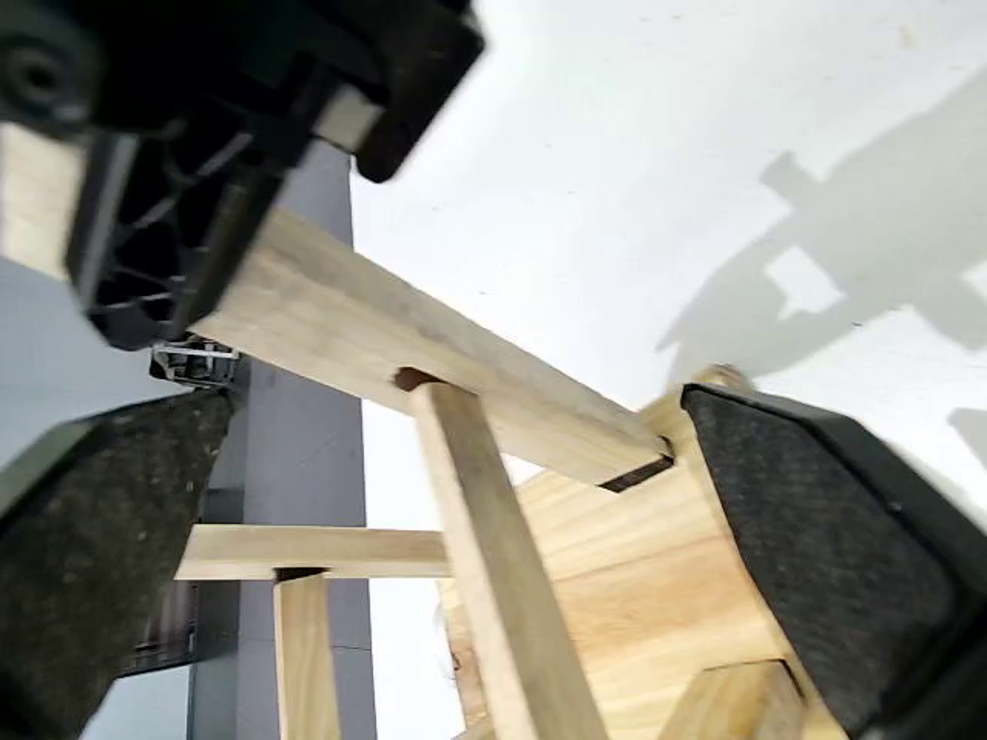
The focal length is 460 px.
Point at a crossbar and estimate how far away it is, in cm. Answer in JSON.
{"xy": [480, 572], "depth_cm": 10.8}
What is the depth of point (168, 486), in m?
0.077
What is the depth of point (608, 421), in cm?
17.7
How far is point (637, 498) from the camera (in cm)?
21.3
